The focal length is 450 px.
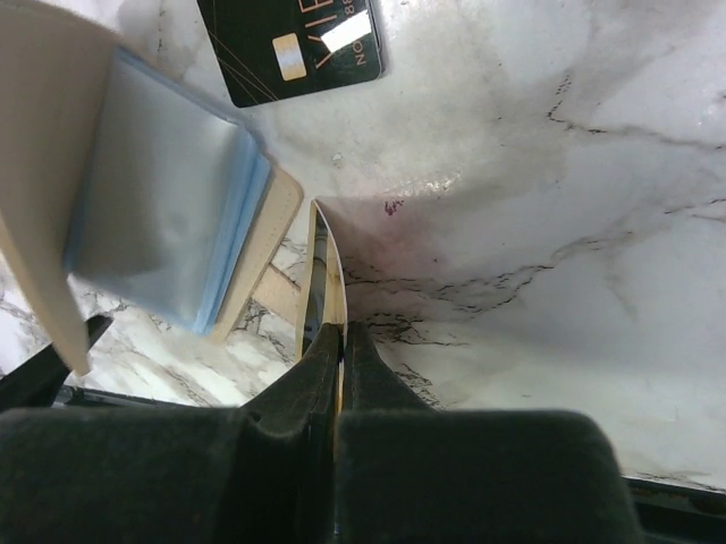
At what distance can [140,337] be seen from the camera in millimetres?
274

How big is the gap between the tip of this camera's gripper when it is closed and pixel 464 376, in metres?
0.04

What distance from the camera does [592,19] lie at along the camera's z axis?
89 mm

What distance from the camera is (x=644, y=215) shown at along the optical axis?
0.336 feet

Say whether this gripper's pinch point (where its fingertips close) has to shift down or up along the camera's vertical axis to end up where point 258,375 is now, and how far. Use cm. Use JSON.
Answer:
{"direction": "down", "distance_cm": 3.2}

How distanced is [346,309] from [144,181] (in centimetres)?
8.5

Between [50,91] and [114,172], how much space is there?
41 millimetres

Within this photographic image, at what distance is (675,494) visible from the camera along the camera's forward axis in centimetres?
14.2

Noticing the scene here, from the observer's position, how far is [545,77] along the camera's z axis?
98mm

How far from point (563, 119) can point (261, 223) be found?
0.356 feet

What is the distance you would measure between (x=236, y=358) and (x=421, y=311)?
0.12 metres

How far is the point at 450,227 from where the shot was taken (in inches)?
5.07

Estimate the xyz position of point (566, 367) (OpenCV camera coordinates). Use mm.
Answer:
(61, 28, 135)

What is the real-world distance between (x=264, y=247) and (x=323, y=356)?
7.7 cm

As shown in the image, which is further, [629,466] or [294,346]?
[294,346]

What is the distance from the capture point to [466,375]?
15.6 centimetres

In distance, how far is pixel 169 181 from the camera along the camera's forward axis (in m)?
0.16

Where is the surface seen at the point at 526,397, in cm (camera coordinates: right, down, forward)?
(5.4, 4.1, 14.8)

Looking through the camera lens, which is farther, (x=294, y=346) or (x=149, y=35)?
(x=294, y=346)

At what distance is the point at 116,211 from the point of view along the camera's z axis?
0.541 feet

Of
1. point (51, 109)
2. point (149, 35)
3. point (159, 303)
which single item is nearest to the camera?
point (51, 109)

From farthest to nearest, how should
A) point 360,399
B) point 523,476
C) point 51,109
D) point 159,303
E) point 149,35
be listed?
point 159,303 → point 149,35 → point 51,109 → point 360,399 → point 523,476

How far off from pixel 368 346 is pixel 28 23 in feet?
0.38

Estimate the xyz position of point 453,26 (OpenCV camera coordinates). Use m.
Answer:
(0.020, -0.057, 0.101)

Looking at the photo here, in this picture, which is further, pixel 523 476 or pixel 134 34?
pixel 134 34

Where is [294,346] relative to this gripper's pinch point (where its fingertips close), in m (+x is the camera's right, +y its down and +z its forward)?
(-0.026, 0.012, 0.050)

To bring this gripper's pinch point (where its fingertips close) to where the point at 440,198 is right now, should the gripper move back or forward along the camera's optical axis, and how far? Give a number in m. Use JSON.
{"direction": "back", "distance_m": 0.023}
